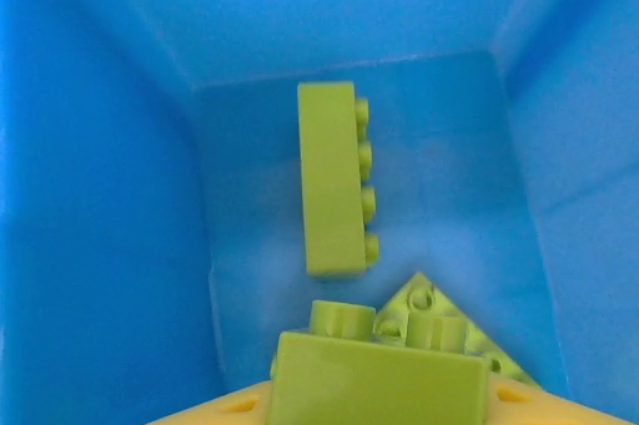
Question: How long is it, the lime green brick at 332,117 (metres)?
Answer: 0.064

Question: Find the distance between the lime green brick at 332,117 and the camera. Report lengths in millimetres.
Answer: 162

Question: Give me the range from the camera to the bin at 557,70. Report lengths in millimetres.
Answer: 155

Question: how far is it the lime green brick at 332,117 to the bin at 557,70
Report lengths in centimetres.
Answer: 7.4

